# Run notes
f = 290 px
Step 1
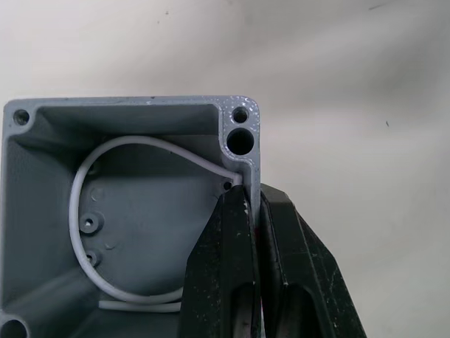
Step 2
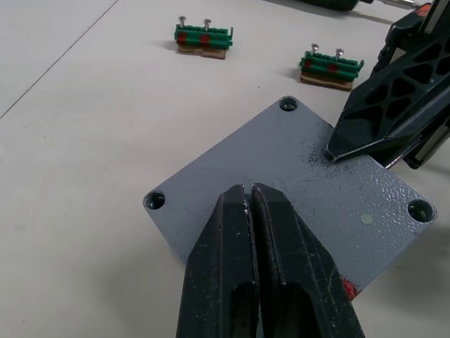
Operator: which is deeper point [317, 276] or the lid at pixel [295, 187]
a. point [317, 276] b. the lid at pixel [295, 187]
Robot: b. the lid at pixel [295, 187]
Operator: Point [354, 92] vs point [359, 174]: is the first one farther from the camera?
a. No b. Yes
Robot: b. Yes
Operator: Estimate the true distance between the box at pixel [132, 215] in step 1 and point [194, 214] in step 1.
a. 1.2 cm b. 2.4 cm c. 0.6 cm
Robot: b. 2.4 cm
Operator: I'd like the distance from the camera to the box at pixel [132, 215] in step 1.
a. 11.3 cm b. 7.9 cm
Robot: a. 11.3 cm
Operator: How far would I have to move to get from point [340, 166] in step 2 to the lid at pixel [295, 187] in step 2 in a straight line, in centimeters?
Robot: 2.0 cm.
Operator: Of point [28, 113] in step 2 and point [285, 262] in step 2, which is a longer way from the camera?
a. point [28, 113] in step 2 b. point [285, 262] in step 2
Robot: a. point [28, 113] in step 2
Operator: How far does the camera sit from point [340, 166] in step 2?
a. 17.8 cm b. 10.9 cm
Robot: b. 10.9 cm
